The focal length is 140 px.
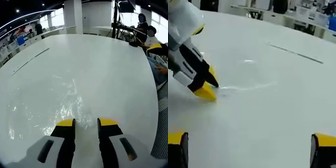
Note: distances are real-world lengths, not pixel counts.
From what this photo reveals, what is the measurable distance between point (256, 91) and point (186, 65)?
0.173 metres

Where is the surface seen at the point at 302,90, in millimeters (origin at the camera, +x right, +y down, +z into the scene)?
(139, 19, 359)

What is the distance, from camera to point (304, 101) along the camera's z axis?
322 millimetres

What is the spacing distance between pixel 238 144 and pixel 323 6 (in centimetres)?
667.7

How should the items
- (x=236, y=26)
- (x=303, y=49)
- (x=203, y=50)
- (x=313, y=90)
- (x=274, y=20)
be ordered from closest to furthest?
1. (x=313, y=90)
2. (x=203, y=50)
3. (x=303, y=49)
4. (x=236, y=26)
5. (x=274, y=20)

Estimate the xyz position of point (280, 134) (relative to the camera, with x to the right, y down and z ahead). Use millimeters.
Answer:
(52, 92, 234)

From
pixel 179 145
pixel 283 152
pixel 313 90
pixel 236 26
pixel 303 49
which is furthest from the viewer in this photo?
pixel 236 26

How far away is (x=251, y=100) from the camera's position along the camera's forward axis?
0.979 feet

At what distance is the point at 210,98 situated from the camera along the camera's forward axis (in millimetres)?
271

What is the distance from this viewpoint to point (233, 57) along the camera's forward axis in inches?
17.91

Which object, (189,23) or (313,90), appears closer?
(189,23)

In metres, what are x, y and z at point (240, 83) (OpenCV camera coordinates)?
(-0.028, -0.001, 0.342)

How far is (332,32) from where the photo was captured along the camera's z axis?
2054 millimetres

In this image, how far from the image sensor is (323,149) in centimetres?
8.1

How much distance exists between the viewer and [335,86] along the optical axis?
1.328 ft

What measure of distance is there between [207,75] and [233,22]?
0.822 meters

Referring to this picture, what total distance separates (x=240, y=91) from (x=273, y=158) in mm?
172

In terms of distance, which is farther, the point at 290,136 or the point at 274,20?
the point at 274,20

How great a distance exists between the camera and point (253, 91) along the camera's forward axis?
32.5 centimetres

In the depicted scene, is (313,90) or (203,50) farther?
(203,50)

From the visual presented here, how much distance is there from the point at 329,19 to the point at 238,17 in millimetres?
1975

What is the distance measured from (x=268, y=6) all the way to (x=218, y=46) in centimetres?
229.0

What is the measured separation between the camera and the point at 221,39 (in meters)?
0.588
